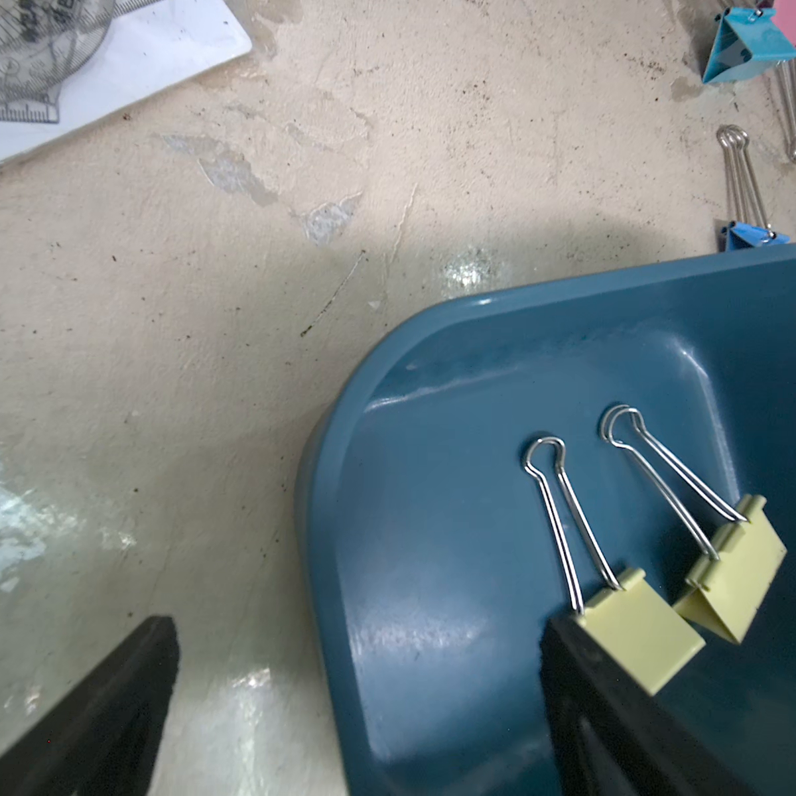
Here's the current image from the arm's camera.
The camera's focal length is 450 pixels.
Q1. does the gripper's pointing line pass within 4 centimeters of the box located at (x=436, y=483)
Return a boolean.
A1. true

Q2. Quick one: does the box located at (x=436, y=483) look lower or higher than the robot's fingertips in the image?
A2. higher

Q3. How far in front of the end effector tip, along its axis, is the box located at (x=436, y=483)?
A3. about 6.7 centimeters

